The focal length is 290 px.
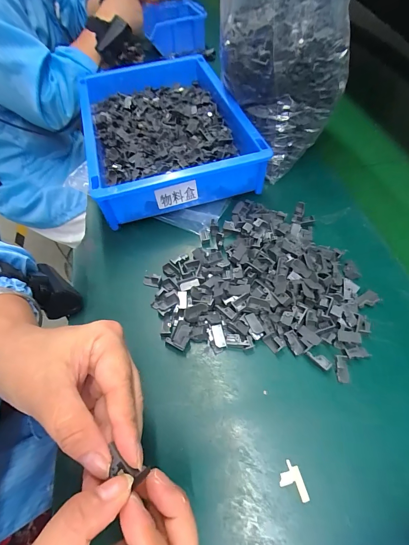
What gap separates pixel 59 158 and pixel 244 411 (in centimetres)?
71.9

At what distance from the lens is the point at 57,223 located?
731mm

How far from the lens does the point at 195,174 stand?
0.322 metres

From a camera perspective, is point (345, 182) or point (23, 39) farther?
point (23, 39)

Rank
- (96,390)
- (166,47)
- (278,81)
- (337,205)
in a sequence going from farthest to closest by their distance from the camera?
(166,47) > (337,205) > (278,81) > (96,390)

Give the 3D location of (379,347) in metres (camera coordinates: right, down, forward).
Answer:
(0.161, 0.069, 0.265)

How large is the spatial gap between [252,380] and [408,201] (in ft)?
1.039

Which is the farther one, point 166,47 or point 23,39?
point 166,47

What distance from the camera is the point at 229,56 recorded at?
35.7 centimetres

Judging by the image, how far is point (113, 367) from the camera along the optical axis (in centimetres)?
16.9

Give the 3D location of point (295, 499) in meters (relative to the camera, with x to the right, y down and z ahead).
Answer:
(0.067, 0.166, 0.211)

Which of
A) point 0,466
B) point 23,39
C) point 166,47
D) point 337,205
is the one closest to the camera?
point 0,466

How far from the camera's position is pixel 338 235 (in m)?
0.346

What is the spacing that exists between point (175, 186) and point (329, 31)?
0.237m

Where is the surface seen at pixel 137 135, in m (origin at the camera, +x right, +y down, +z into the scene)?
(-0.098, -0.199, 0.419)

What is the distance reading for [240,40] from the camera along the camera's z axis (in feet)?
1.125

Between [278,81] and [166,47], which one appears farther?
[166,47]

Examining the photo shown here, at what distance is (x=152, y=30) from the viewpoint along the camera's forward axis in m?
0.659

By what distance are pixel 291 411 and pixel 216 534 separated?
0.331ft

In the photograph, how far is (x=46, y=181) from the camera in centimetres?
68.5

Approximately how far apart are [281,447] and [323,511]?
0.046 m

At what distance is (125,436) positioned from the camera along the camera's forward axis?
154 millimetres

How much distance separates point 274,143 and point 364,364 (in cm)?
29.1
